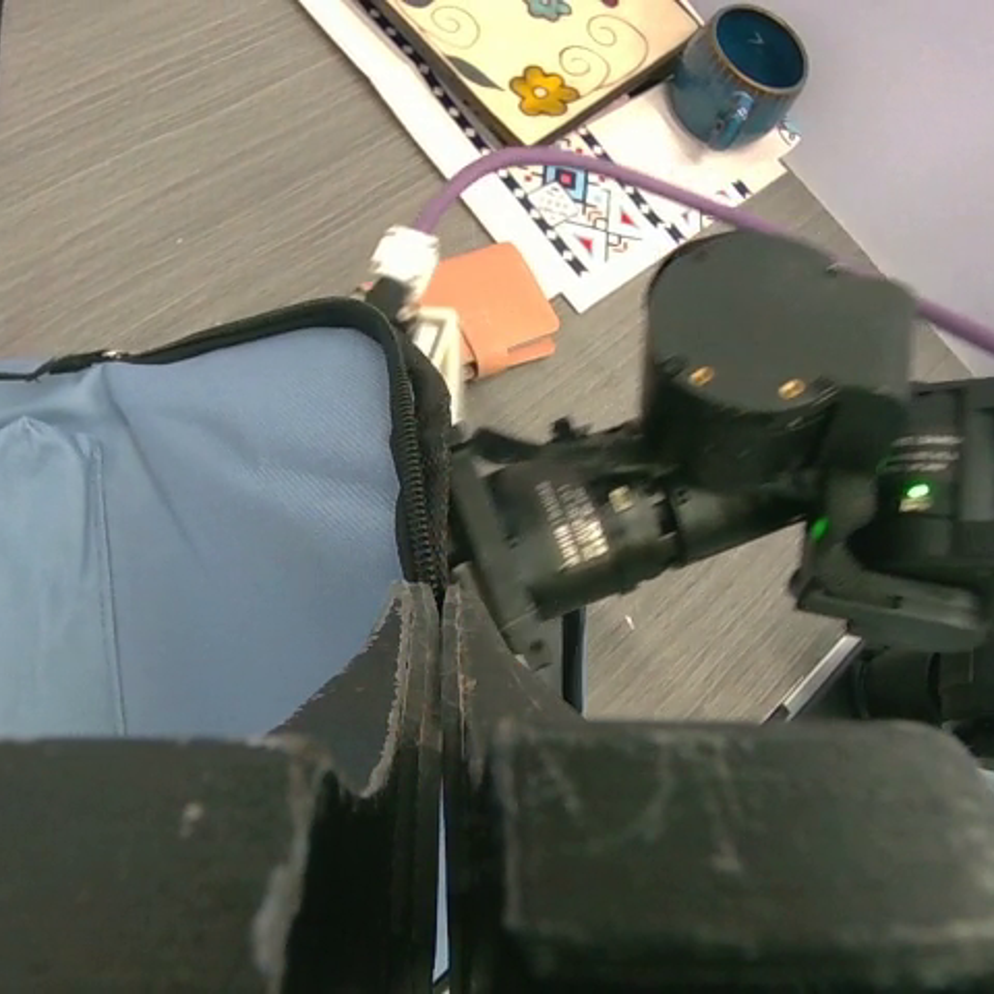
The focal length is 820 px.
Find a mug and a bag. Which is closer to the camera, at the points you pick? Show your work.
Mug: pixel (742, 67), depth ≈ 58.0 cm
Bag: pixel (98, 543), depth ≈ 35.1 cm
Depths: 35.1 < 58.0
Closer: bag
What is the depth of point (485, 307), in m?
0.48
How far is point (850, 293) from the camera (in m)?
0.20
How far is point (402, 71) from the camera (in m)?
0.54
